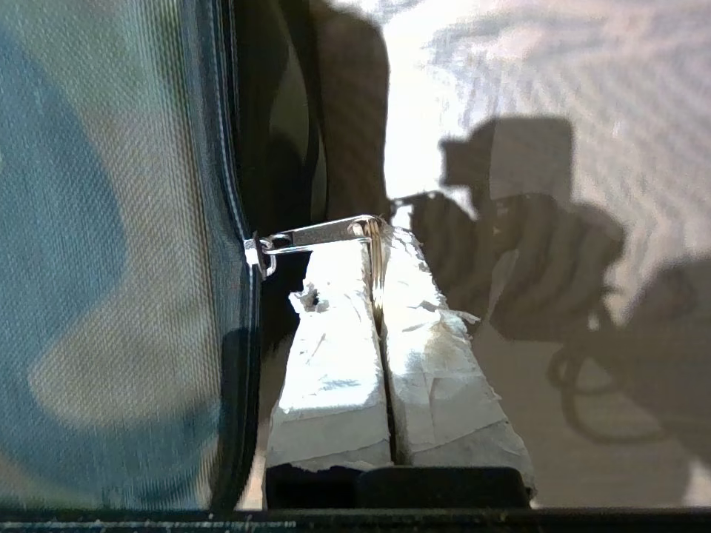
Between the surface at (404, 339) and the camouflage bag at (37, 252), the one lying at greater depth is the camouflage bag at (37, 252).
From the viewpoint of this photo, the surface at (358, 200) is twenty-seven centimetres away.
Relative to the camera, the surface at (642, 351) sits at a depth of twenty-seven centimetres.
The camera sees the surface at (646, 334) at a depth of twenty-seven centimetres.
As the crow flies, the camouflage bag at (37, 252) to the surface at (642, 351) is twenty-nine centimetres.
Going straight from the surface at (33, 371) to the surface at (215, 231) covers seven centimetres.
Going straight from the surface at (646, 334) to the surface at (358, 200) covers seventeen centimetres.
